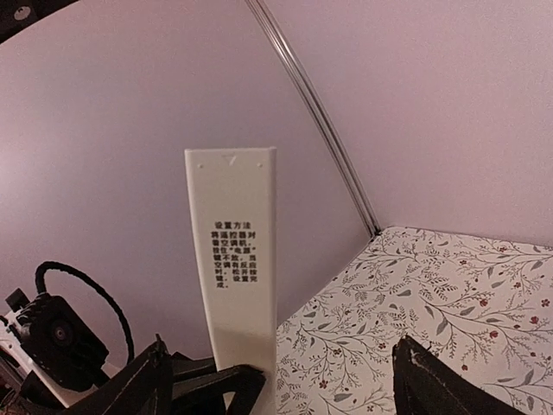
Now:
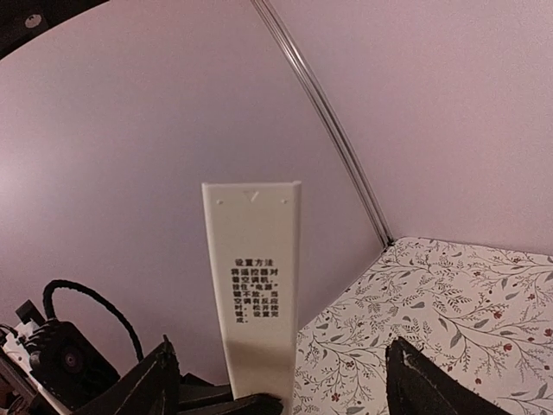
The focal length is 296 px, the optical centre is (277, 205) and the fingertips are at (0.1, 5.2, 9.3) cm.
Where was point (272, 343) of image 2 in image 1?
[252, 310]
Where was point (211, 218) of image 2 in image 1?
[192, 181]
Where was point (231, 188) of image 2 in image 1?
[211, 152]
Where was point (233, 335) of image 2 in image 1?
[214, 301]
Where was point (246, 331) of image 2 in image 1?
[227, 297]
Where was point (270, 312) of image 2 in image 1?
[249, 277]
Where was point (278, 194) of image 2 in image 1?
[255, 159]
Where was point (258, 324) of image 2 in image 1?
[238, 289]
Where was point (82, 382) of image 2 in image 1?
[71, 355]
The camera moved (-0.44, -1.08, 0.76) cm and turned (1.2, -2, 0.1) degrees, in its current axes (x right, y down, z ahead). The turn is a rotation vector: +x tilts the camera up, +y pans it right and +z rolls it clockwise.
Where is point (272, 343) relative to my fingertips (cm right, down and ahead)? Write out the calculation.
In image 1: (252, 310)
Lens distortion: too large to triangulate
Depth by eye ~ 10.3 cm
Right of the camera ~ -0.2 cm
Down from the camera ~ 5.2 cm
From the fingertips = (right, down, depth) - fingertips = (-0.2, 5.2, 10.3) - (0.1, 5.2, 9.3) = (-0.3, 0.0, 1.0) cm
Between the fingers? maybe
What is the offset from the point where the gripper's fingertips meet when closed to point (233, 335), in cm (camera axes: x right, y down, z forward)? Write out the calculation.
In image 1: (214, 301)
Lens distortion: too large to triangulate
Depth by eye ~ 10.2 cm
Right of the camera ~ -1.6 cm
Down from the camera ~ 4.8 cm
From the fingertips = (right, down, depth) - fingertips = (-1.6, 4.8, 10.2) - (0.1, 5.2, 9.3) = (-1.7, -0.4, 0.9) cm
Between the fingers? maybe
